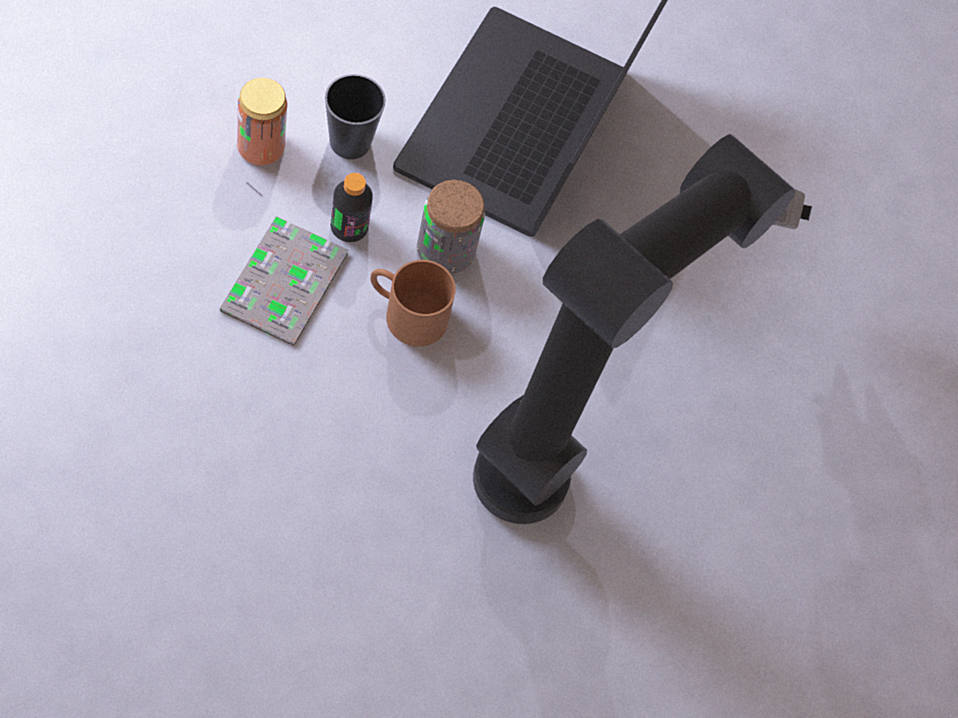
Operator: What's the depth of the jar seen at (261, 121) in this frame, in metres? Just the number.
Robot: 2.63
Operator: What is the depth value of the cup seen at (353, 114), in metres? Just the number.
Robot: 2.76
Operator: What is the Euclidean distance between the bottle seen at (351, 208) and the spot at pixel (537, 62), in metres? Just the number.
Robot: 0.45
Operator: What's the range from the camera to the book seen at (284, 280), in metres? Just the number.
Robot: 2.64
Operator: How far from the jar seen at (261, 121) is the cup seen at (353, 114), in metres? Just the number.
Robot: 0.18
